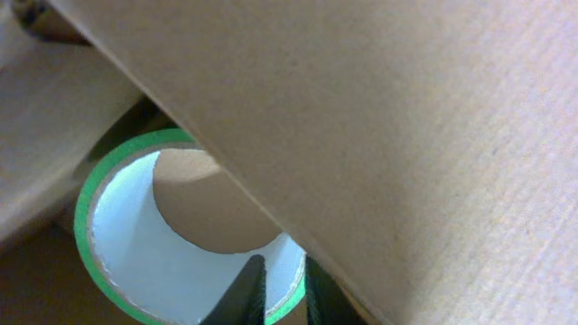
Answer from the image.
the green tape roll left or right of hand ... left
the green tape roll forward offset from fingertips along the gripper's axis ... 18mm
